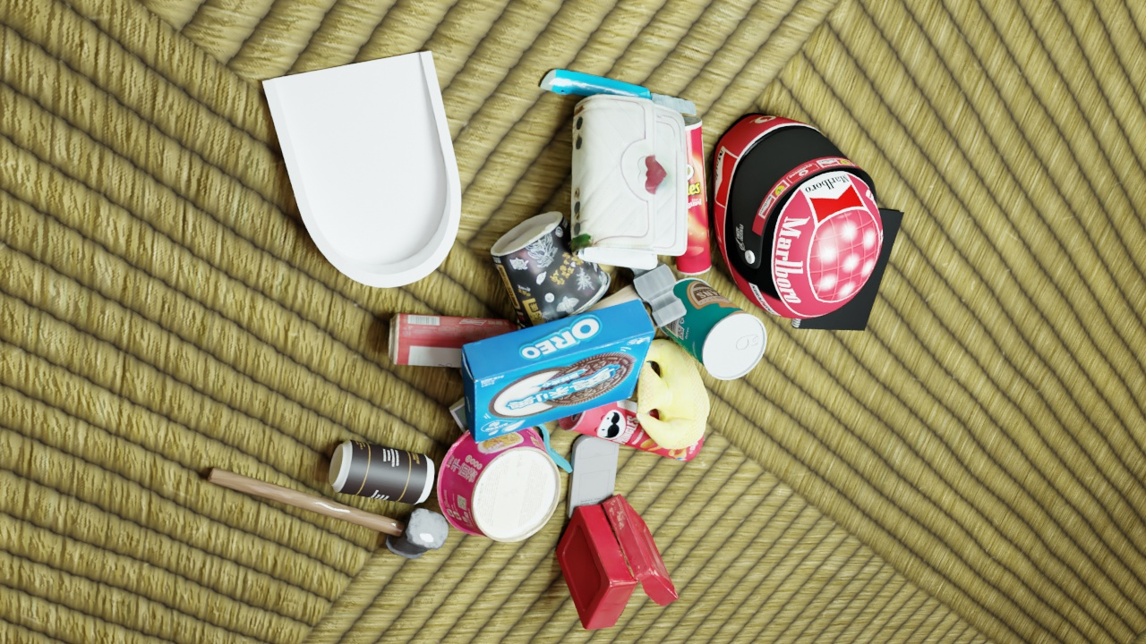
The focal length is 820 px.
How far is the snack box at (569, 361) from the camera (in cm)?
107.2
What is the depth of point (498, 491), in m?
1.11
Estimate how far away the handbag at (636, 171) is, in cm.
102.5
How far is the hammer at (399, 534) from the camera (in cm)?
112.4
